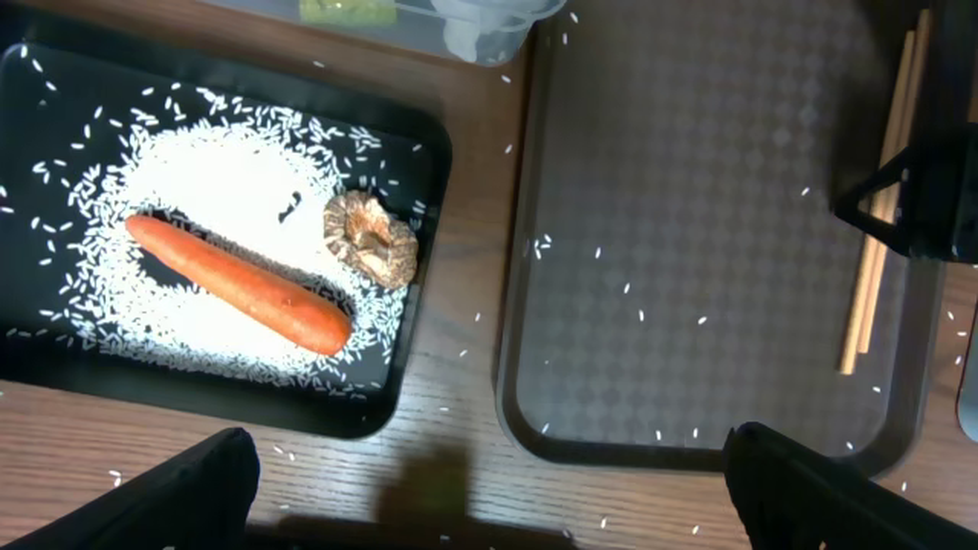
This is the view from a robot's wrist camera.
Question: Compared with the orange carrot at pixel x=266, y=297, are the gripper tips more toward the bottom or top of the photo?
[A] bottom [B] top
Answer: A

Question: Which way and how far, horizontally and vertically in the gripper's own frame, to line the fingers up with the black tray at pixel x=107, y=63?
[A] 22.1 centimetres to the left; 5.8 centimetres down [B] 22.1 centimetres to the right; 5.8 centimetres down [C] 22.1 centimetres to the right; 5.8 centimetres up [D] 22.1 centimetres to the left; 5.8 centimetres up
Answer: D

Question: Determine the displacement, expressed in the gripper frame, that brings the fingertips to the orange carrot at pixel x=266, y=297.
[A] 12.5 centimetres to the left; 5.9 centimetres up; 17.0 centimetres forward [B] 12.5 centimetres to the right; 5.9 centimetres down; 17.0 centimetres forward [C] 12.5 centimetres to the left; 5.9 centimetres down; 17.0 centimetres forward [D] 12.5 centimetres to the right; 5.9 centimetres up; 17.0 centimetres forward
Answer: C

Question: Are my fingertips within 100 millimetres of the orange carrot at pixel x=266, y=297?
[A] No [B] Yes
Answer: A

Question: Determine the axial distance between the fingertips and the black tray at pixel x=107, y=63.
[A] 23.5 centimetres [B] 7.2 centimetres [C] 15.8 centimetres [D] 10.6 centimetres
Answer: A

